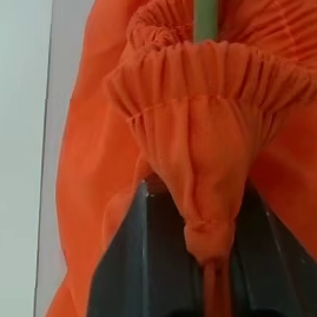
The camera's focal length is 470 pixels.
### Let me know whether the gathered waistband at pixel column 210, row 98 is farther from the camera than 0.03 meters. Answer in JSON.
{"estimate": true}

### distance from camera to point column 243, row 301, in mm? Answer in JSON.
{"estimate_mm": 61}

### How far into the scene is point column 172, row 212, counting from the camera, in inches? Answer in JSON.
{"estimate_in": 2.7}

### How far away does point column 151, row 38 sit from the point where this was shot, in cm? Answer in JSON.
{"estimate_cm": 8.2}

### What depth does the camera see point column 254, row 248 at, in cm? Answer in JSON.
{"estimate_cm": 6.4}

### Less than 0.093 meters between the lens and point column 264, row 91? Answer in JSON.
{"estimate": true}

